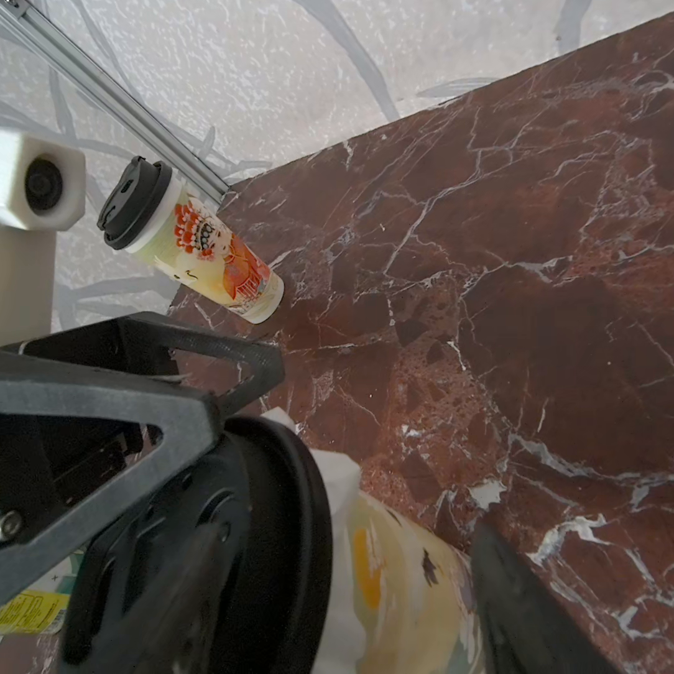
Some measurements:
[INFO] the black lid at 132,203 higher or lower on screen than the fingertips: higher
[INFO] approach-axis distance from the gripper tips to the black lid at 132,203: 29.7 cm
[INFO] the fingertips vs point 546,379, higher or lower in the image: lower
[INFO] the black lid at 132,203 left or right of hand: left
